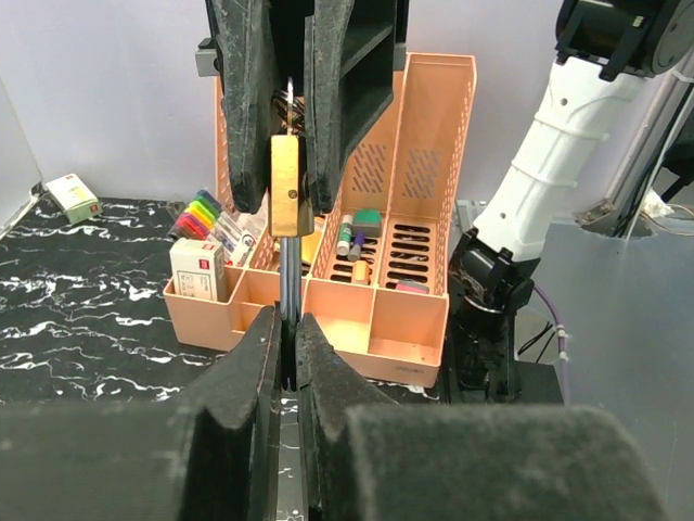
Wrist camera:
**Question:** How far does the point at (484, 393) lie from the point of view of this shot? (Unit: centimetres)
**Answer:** It's about 56.1 centimetres away.

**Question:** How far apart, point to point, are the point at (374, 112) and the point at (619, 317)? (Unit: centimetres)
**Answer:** Best guess: 63.0 centimetres.

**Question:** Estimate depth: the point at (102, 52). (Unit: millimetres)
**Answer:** It's about 697 millimetres away.

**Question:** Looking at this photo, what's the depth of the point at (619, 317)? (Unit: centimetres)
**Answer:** It's 66.5 centimetres away.

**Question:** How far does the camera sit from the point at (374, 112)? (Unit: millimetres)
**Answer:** About 159 millimetres from the camera.

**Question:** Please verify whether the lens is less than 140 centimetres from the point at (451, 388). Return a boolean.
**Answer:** True

